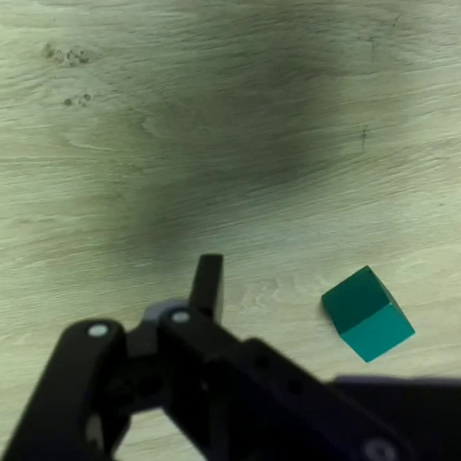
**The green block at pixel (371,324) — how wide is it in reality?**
5.2 centimeters

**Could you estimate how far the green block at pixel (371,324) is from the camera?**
38.2 centimeters

